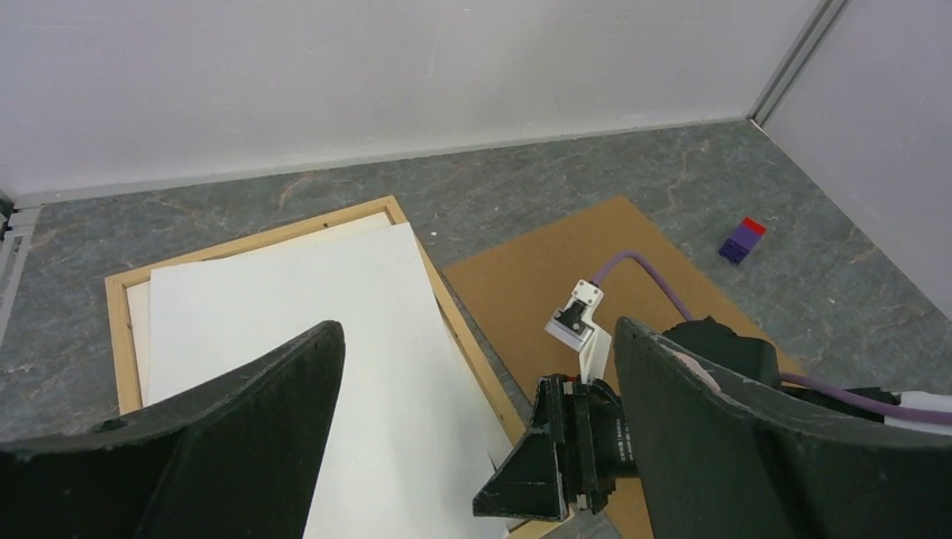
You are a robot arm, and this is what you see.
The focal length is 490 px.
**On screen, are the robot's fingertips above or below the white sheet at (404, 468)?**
above

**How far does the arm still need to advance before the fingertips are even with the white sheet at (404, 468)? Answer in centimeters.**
6.6

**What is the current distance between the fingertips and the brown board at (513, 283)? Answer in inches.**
17.7

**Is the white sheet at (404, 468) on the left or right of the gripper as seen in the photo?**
left

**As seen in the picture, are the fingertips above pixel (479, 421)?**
yes

